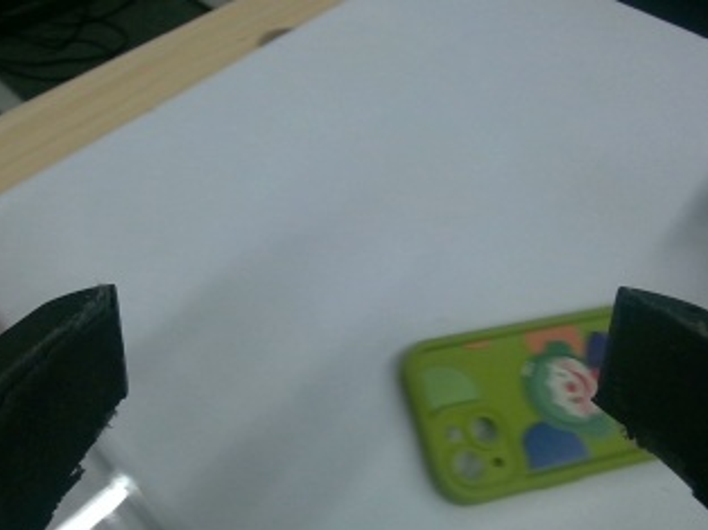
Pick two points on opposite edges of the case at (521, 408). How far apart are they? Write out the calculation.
Actual size ≈ 7.4 cm
Edges: (500, 328), (543, 487)
Size in pixels = sqrt((543 - 500)^2 + (487 - 328)^2) = 165 px
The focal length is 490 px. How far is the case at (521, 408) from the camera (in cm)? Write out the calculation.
Distance = focal length * actual size / size in pixels = 490 * 7.4 / 165 = 22.0 cm
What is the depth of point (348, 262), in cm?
27.9
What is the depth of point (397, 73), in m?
0.373
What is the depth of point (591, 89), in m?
0.372
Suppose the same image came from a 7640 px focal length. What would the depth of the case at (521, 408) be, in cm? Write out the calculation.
Distance = focal length * actual size / size in pixels = 7640 * 7.4 / 165 = 342.6 cm
